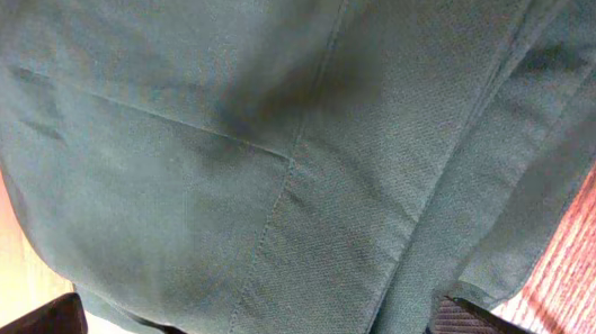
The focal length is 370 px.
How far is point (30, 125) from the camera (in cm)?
15.3
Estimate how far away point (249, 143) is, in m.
0.115
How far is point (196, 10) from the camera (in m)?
0.115
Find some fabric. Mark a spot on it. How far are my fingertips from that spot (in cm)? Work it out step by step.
Where the fingertips would meet: pixel (268, 313), depth ≈ 9.5 cm
Fabric: pixel (296, 147), depth ≈ 10.9 cm
Forward = object depth - fingertip depth = 10.9 - 9.5 = 1.4 cm
Right of the fingertips ≈ 0.8 cm
Down from the fingertips ≈ -4.4 cm
Total distance = sqrt(forward^2 + right^2 + down^2) = sqrt(1.4^2 + 0.8^2 + (-4.4)^2) = 4.7 cm
